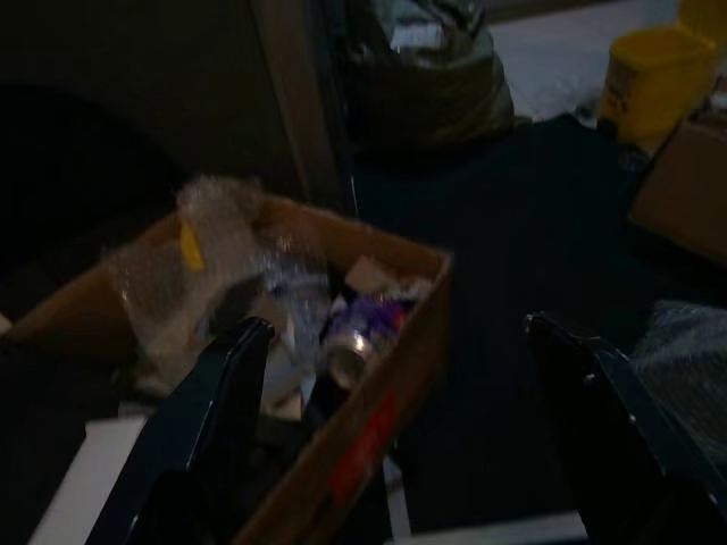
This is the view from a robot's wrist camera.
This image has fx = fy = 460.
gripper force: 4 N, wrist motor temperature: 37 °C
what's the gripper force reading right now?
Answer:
the gripper force reads 4 N.
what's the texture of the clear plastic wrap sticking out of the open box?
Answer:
it's bumpy, like bubble wrap.
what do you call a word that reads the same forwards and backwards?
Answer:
it's called a palindrome.
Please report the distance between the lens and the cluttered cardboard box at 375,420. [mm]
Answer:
400mm
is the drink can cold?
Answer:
i can't tell its temperature from a photo.
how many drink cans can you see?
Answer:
there's one can in view.
